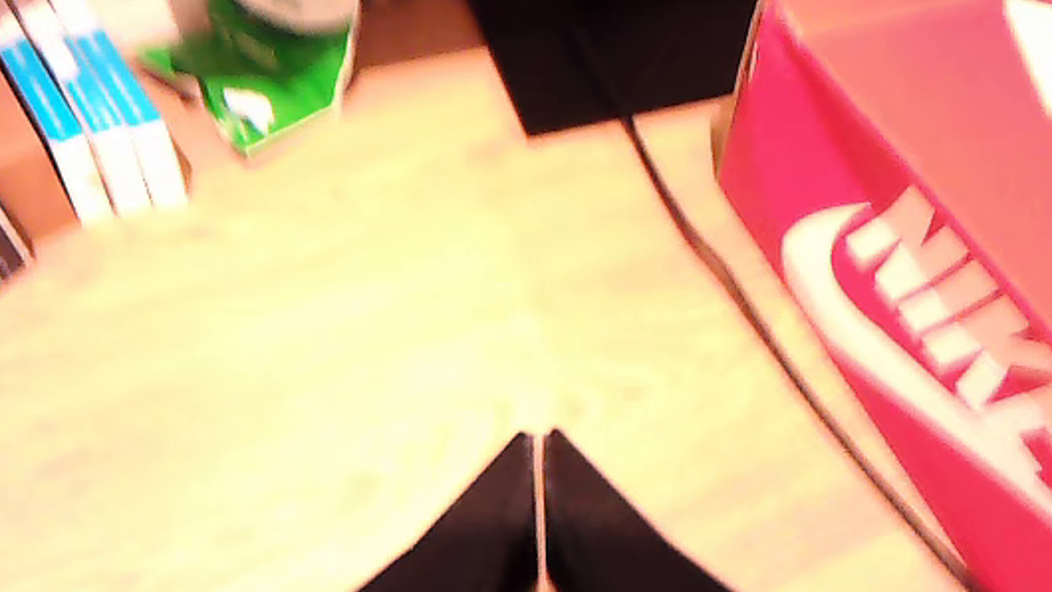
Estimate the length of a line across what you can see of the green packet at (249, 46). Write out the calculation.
Real size ≈ 9.0 cm
Opposite edges: (209, 9), (322, 114)
Size in the image = sqrt((322 - 209)^2 + (114 - 9)^2) = 154 px
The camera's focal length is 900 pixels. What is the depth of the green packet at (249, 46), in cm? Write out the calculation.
Depth = focal length * real size / size in the image = 900 * 9.0 / 154 = 52.6 cm
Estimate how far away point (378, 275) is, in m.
0.503
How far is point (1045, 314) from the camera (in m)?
0.313
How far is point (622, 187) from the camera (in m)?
0.549
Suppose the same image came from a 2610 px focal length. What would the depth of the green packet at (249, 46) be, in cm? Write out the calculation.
Depth = focal length * real size / size in the image = 2610 * 9.0 / 154 = 152.5 cm
